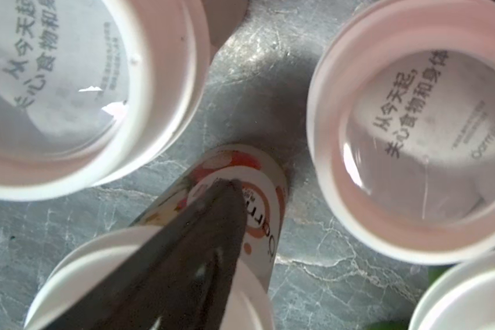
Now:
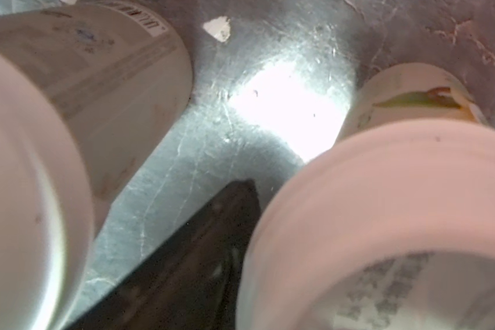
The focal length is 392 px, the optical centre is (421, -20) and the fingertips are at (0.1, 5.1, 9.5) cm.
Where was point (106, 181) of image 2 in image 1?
[211, 39]
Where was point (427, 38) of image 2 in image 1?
out of view
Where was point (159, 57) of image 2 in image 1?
out of view
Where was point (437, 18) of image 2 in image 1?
out of view
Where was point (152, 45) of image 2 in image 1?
out of view
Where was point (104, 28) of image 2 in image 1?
out of view
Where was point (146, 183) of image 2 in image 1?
[212, 80]
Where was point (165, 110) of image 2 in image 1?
[232, 14]
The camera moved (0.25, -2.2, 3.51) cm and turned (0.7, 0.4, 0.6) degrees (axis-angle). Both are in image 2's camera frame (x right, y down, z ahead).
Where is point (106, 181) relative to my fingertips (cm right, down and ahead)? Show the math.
In image 1: (211, 39)
Lens distortion: small
With the camera's turn undone = (211, 39) rotated by (-0.7, -0.4, -0.6) degrees = (208, 46)
Disparity in y = 46 − 181 = -135 px
Pixels from centre = 46 − (-20) = 66 px
Depth = (focal length × move down − pixels from centre × move ahead) ÷ disparity = (392 × (-2.2) − 66 × 3.51) ÷ (-135) = (-862.4 − 231.66) ÷ (-135) = -1094.06 ÷ (-135) = 8.1 cm
Right of the camera ≈ -6.5 cm
Down from the camera ≈ 3.9 cm
Offset = (right, down, depth) − fingertips = (-6.5, 3.9, 8.1) − (0.1, 5.1, 9.5) = (-6.6, -1.2, -1.4) cm
Is that point where the fingertips would close? no
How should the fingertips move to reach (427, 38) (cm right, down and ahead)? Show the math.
In image 1: out of view, so can't triangulate
Depth by eye ≈ 13.8 cm
Right of the camera = (x − centre x) × depth ÷ focal length = (427 − 421) × 13.8 ÷ 392 = 0.2 cm
Down from the camera = (y − centre y) × depth ÷ focal length = (38 − (-20)) × 13.8 ÷ 392 = 2.0 cm
Offset = (right, down, depth) − fingertips = (0.2, 2.0, 13.8) − (0.1, 5.1, 9.5) = (0.1, -3.1, 4.3) cm
Is that point where the fingertips would close? no
